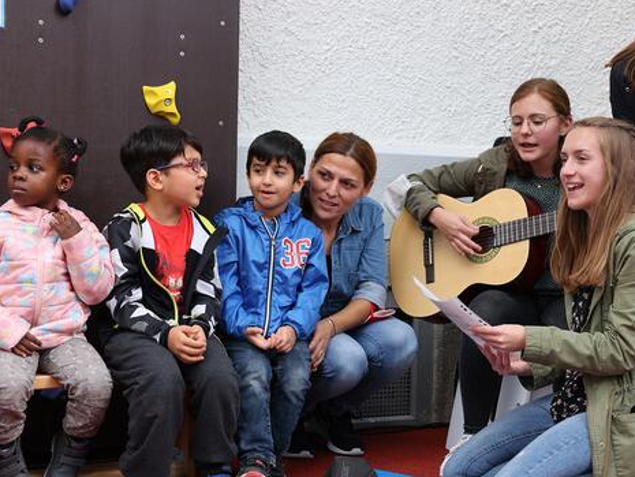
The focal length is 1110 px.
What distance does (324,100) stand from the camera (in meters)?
3.71

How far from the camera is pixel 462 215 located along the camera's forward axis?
11.0 ft

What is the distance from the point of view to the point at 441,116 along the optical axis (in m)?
3.94

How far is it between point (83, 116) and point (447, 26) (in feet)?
4.74

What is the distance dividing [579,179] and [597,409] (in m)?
0.52

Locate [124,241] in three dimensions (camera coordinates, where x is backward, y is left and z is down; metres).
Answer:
(-2.87, 0.49, 0.01)

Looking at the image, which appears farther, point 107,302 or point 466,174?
point 466,174

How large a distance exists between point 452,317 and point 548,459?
38 centimetres

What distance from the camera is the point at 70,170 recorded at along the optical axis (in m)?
2.89

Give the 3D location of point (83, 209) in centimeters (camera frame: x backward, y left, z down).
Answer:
(-310, 65, -8)

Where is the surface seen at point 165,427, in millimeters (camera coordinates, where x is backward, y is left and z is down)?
(-2653, 360, 448)

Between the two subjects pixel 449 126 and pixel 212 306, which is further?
pixel 449 126

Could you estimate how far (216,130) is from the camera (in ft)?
10.7

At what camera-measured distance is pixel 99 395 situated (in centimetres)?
273

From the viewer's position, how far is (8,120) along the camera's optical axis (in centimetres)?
299

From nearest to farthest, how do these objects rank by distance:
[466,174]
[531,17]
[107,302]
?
[107,302] → [466,174] → [531,17]

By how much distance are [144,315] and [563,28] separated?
214 cm

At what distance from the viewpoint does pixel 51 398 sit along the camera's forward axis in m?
3.01

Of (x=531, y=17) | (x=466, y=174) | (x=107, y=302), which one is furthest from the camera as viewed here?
(x=531, y=17)

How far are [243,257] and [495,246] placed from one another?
752 mm

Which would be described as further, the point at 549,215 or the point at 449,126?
the point at 449,126

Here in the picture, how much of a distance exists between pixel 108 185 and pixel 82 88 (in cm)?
28

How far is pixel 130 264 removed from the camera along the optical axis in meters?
2.86
